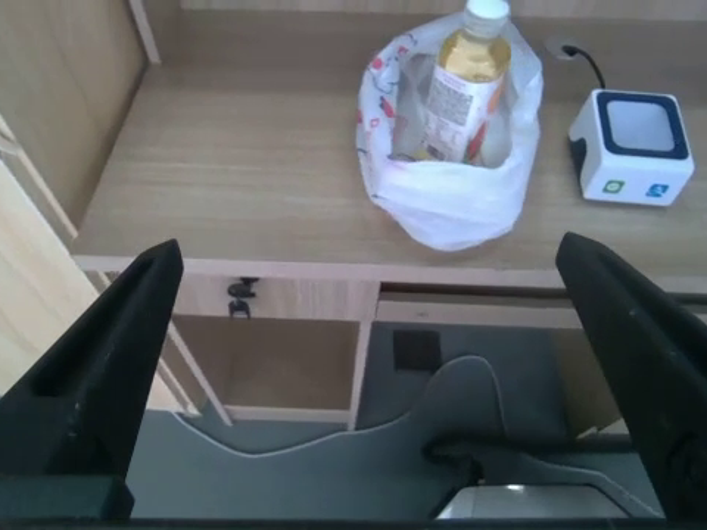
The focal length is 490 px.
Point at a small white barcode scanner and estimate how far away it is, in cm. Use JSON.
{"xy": [632, 153], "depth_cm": 48.0}
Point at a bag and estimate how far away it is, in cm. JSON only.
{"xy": [451, 203], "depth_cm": 43.6}
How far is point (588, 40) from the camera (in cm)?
68.8
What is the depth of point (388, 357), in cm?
116.5
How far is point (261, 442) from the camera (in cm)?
106.4
